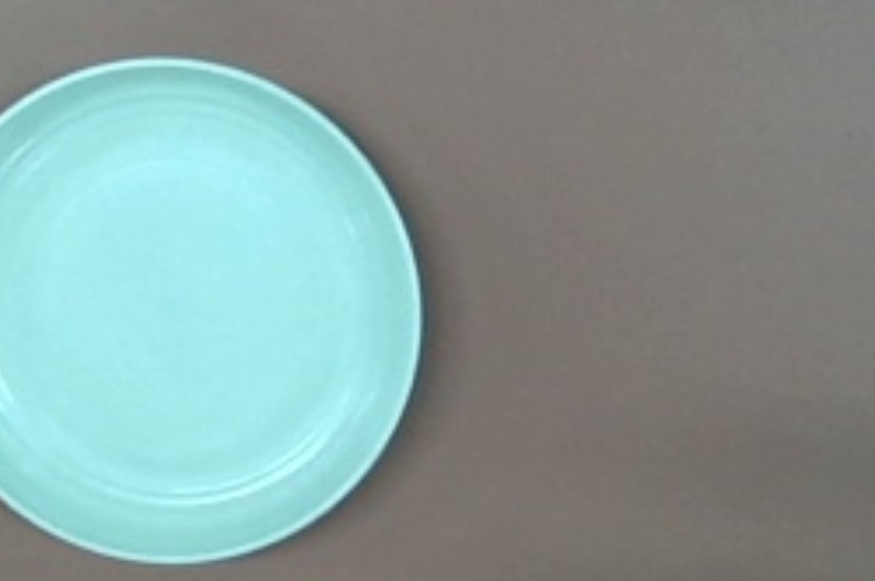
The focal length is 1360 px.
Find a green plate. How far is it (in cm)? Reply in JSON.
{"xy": [166, 306], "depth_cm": 54.6}
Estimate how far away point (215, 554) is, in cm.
54.2
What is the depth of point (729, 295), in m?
0.536
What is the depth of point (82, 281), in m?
0.547
